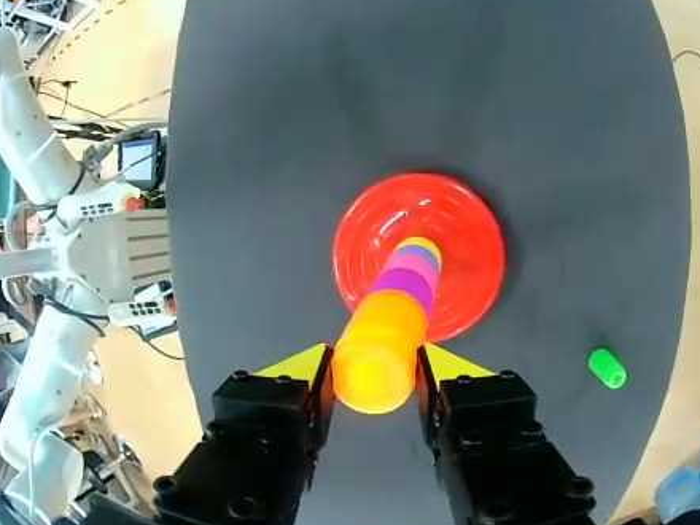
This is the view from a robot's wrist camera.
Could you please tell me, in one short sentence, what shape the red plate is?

The red plate is round.

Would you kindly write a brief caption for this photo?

Robot gripper holding stacked cups over a plate

Tell me how far it is between the spot at <376, 349> and the spot at pixel <576, 38>. No need to be exact.

37 cm

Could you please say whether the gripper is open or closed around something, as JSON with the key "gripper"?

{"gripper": "closed around something"}

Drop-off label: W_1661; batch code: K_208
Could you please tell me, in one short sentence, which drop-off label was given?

The drop-off label is W_1661.

closest to cam between the spot at pixel <312, 99> and the spot at <376, 349>?

the spot at <376, 349>

What is the distance between the camera and the spot at pixel <576, 38>? No need to be exact.

24 cm

I'd like the distance from the camera to the green cylinder at <606, 369>. No need to be exact.

26 cm

